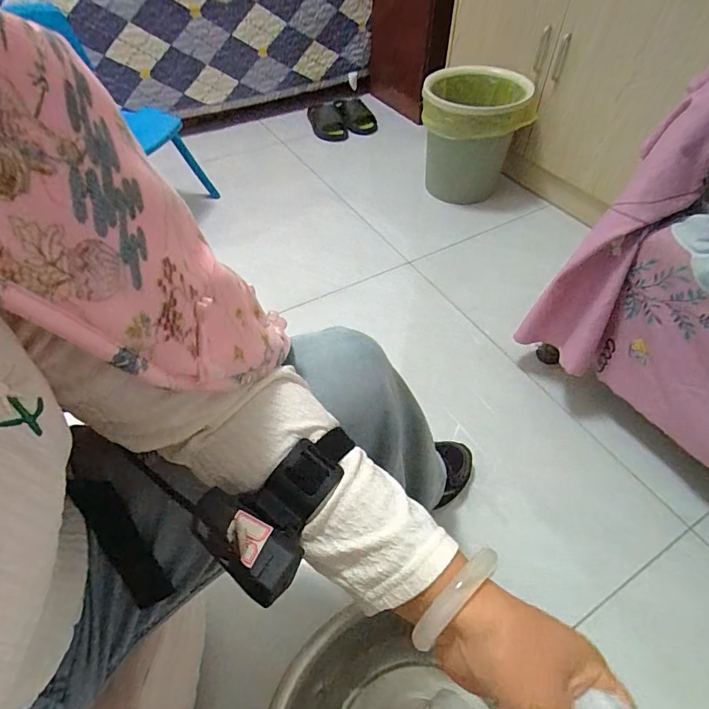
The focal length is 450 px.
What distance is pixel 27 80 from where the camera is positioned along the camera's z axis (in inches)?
5.40

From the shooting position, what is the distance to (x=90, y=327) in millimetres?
182

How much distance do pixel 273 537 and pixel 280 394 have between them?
0.090 meters

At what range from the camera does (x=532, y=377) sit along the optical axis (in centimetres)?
101.5

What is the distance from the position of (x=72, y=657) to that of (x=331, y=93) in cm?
198.7

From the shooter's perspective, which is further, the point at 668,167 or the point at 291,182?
the point at 291,182

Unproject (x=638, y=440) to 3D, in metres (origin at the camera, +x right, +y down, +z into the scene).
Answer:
(0.563, 0.171, 0.889)

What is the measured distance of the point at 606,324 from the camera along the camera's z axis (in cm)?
84.3

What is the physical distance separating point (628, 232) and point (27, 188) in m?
0.813

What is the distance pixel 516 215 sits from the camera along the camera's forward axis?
1457 mm

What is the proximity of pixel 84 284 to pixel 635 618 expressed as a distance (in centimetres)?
90.5

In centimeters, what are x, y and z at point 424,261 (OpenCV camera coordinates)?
(20.9, -27.9, 134.2)

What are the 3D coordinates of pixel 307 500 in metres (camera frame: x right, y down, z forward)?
(-0.030, 0.092, 0.281)

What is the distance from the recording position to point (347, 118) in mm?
1811

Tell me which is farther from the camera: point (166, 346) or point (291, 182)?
point (291, 182)

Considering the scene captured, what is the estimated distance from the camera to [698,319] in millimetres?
694

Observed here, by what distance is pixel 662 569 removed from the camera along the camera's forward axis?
0.762 meters

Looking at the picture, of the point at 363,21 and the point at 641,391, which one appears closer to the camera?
the point at 641,391

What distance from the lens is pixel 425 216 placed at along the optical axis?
1.571 m

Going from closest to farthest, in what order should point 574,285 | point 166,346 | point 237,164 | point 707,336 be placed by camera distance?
point 166,346 < point 707,336 < point 574,285 < point 237,164

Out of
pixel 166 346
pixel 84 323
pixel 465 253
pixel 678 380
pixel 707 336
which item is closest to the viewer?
pixel 84 323

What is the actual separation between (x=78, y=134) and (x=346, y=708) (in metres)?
0.723

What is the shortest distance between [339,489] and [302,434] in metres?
0.043
